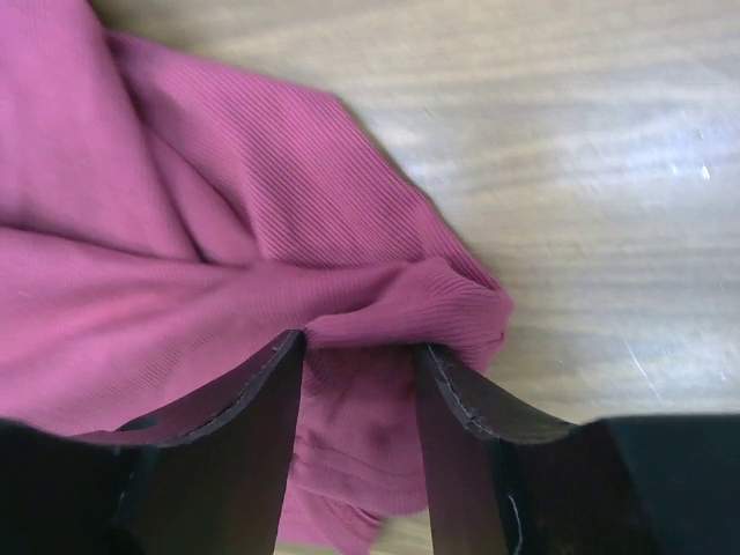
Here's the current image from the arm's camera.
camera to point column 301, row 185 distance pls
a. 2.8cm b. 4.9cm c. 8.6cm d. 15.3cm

d

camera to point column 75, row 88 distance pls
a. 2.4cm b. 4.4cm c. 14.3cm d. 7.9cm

c

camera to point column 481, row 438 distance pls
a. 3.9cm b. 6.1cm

b

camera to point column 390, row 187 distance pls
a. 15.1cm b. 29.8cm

a

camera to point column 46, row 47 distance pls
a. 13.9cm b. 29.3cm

a

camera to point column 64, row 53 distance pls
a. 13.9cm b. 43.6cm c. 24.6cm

a

